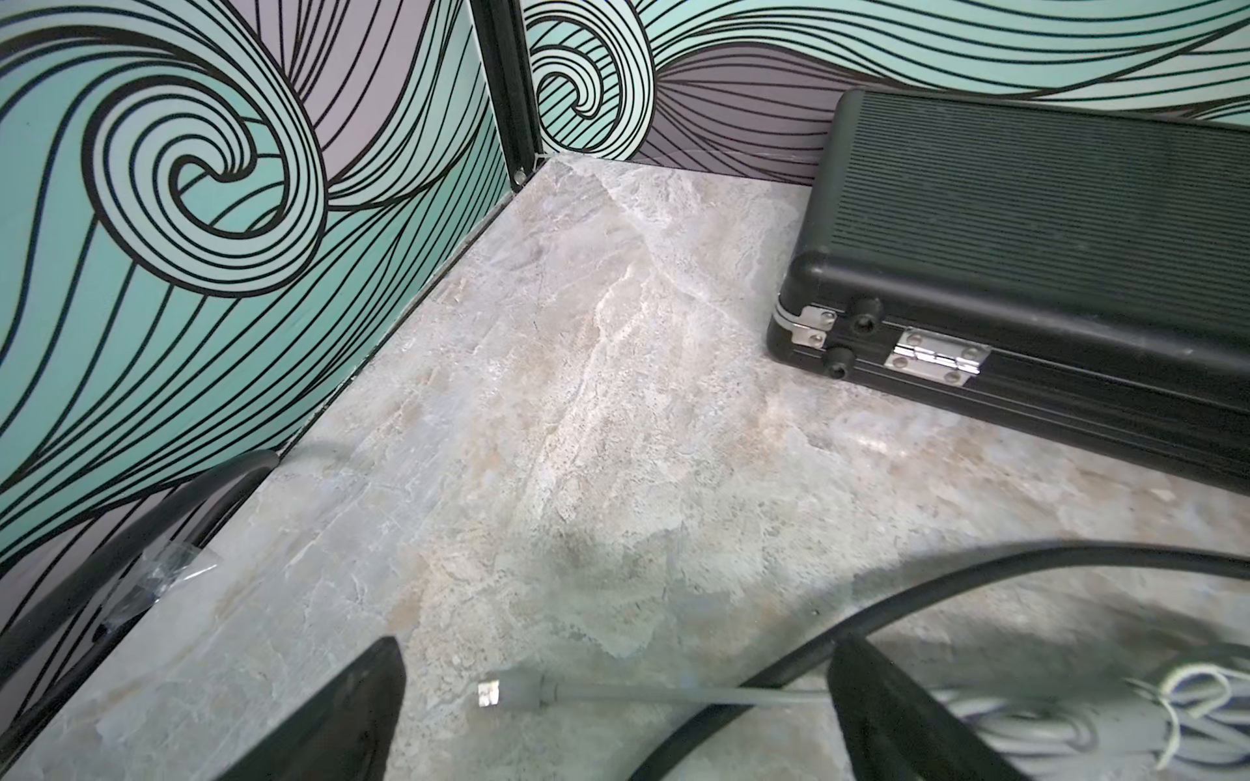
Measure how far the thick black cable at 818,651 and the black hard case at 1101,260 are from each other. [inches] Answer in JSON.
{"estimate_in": 7.7}

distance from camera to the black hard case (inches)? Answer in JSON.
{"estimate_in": 7.3}

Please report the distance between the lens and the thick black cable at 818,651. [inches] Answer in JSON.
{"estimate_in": 6.1}

